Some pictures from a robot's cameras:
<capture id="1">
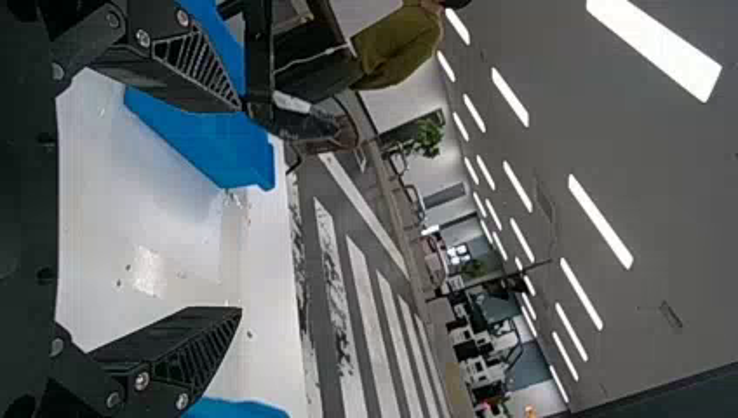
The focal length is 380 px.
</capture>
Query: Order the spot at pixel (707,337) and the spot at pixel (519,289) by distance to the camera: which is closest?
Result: spot at pixel (707,337)
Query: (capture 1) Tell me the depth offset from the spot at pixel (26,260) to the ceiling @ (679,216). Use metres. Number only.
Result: 2.87
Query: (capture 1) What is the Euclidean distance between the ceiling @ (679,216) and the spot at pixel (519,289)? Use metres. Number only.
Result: 4.05
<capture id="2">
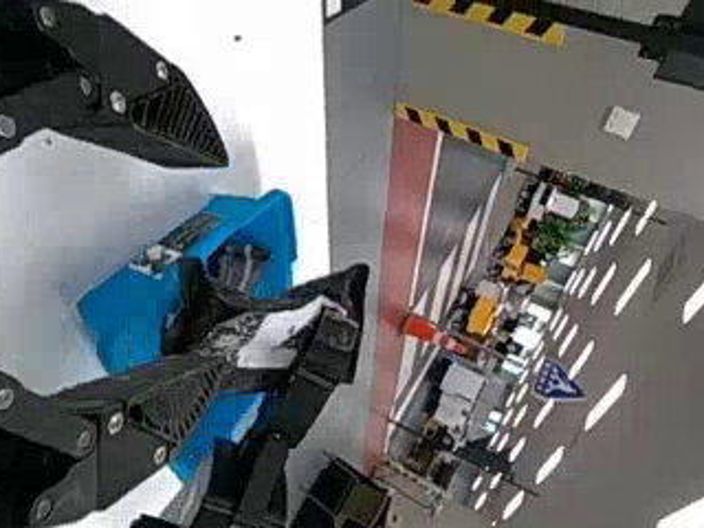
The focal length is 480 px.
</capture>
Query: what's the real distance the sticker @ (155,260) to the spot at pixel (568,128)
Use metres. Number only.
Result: 2.27
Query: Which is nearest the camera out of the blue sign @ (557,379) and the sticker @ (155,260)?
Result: sticker
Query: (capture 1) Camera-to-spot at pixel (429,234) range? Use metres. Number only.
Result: 8.27
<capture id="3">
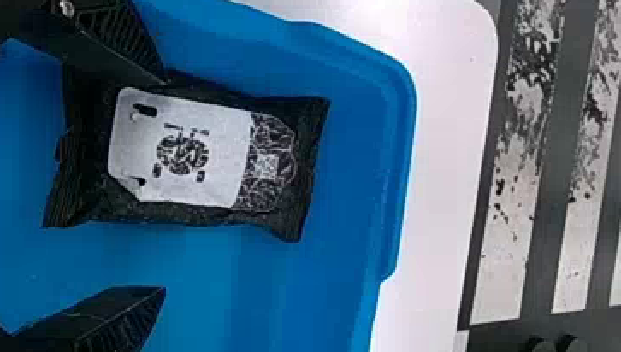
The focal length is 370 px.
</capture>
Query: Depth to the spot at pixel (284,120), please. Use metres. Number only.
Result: 0.21
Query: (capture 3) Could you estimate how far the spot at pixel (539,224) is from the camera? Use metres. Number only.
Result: 1.90
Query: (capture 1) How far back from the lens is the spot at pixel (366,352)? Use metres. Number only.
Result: 3.18
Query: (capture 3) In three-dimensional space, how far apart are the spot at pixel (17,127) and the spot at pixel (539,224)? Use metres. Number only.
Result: 2.18
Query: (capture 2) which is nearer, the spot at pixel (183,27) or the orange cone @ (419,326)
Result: spot at pixel (183,27)
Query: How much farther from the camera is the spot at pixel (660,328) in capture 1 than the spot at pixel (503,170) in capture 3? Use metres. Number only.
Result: 2.27
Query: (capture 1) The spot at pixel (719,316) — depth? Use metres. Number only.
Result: 2.93
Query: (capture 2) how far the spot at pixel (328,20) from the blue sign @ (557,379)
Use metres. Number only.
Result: 3.97
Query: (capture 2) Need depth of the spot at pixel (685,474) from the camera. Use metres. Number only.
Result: 3.39
